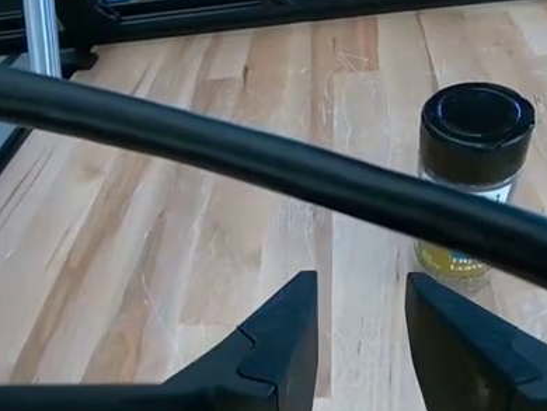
Question: Which way should the end effector shift to line up with the jar at <477, 169>, left or right?
1) right 2) left
Answer: 1

Question: how much further does the gripper need to advance to be level with the jar at <477, 169>
1) 7.3 centimetres 2) 3.2 centimetres 3) 4.8 centimetres
Answer: 1

Question: Up or down, and how much, to bring the fingers in line with the jar at <477, 169> in the wrist camera picture (centimeters)?
Answer: 1.1 centimetres up

